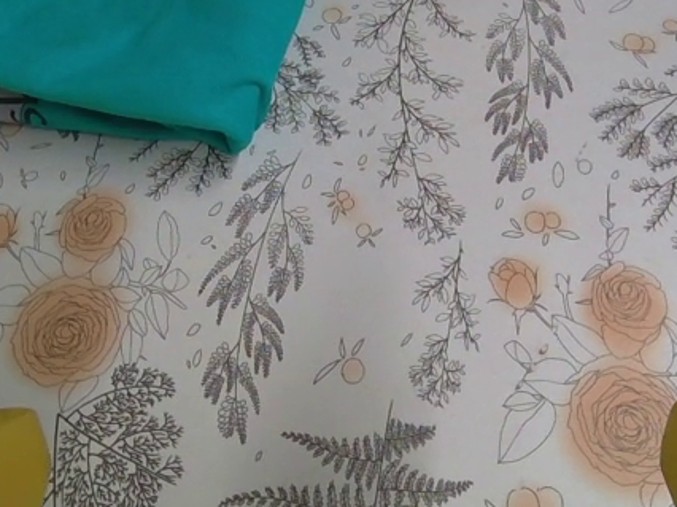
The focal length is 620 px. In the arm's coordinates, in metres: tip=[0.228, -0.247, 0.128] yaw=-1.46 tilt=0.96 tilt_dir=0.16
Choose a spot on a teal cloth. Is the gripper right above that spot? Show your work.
Teal cloth: pixel (135, 3)
Spot straight below the gripper: (377, 491)
Error right in the picture ≈ -0.093 m
Error up in the picture ≈ 0.182 m
Picture right, in the arm's axes = (cos(yaw), sin(yaw)) = (cos(-1.46), sin(-1.46)) = (0.111, -0.994)
Picture up, in the arm's axes = (-sin(yaw), cos(yaw)) = (0.994, 0.111)
Move = error right · picture right + error up · picture up = -0.093 · (0.111, -0.994) + 0.182 · (0.994, 0.111) = (0.171, 0.113) m
New position = tip + move = (0.228, -0.247) + (0.171, 0.113) = (0.399, -0.134) m
Length of the move = √(0.171² + 0.113²) = 0.205 m
Lined up (within 0.02 m)? 0.205 ≥ 0.02, so no
